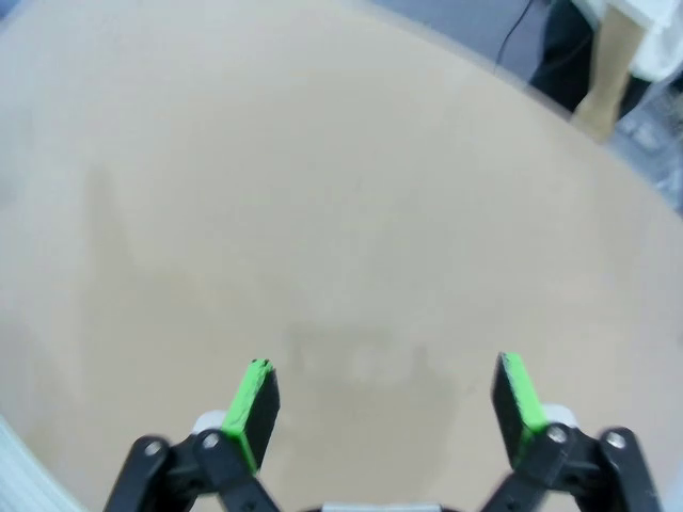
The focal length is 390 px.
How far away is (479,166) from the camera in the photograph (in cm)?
33.9

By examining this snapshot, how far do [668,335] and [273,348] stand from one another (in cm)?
39.3

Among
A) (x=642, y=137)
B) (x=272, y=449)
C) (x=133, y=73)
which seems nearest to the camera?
(x=272, y=449)

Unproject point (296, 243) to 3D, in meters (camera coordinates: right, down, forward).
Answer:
(-0.041, -0.016, 0.310)

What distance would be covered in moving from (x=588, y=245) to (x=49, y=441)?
53.4cm

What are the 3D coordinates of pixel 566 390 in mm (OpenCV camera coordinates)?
(190, 111, 287)

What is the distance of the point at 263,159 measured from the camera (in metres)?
0.328

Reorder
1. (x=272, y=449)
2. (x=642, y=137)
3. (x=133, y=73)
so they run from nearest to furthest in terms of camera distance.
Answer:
(x=272, y=449), (x=133, y=73), (x=642, y=137)

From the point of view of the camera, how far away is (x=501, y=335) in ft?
0.980

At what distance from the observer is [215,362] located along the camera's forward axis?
282 mm

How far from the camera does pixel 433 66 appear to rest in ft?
1.209

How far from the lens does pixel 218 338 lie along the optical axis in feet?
0.941

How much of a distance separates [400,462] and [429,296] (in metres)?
0.134

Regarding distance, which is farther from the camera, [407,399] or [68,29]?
[68,29]

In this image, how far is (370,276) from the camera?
30.6 cm

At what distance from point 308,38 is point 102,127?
239 mm

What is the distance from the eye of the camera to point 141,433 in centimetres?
25.9

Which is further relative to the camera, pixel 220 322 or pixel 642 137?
pixel 642 137

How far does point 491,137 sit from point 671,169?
160.5cm

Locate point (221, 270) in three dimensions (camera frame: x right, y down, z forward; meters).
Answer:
(-0.101, 0.006, 0.301)

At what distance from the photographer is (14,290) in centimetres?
28.1

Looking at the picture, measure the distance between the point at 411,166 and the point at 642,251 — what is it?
26.6cm

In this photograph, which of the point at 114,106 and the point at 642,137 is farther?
the point at 642,137
